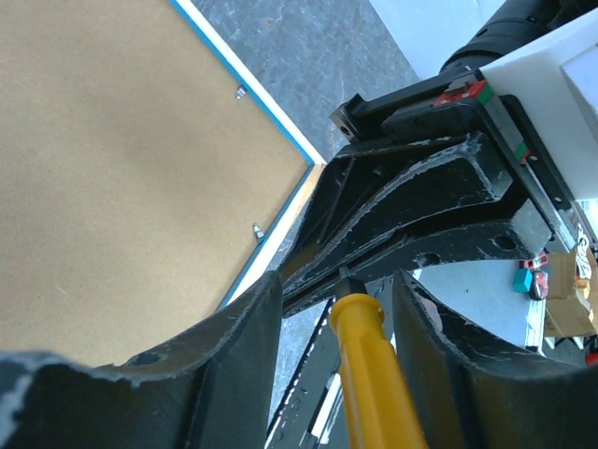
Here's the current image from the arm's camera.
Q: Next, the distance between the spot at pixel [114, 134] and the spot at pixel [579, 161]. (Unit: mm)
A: Straight line: 336 millimetres.
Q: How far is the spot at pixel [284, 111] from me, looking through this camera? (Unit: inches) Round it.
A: The depth is 19 inches.
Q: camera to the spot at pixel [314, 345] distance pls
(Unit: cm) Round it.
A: The camera is 45 centimetres from the spot at pixel [314, 345].
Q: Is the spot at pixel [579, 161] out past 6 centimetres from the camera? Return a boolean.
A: true
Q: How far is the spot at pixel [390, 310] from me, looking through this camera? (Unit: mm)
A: Somewhere near 458 millimetres.
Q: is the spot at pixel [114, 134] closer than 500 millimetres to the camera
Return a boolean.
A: true
